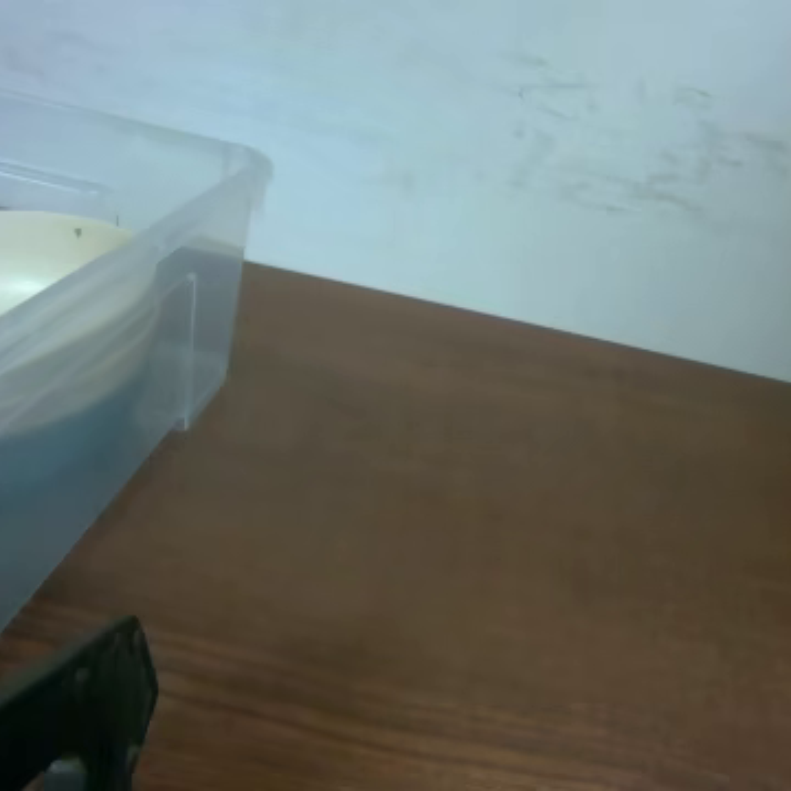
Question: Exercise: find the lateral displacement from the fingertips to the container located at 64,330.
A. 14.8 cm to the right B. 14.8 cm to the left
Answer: B. 14.8 cm to the left

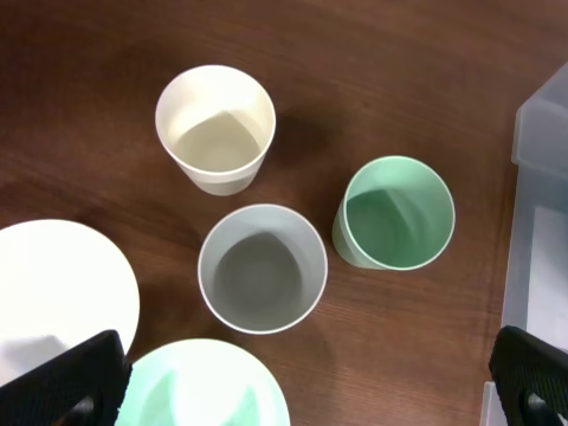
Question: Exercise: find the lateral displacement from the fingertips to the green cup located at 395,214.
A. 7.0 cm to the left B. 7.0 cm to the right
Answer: B. 7.0 cm to the right

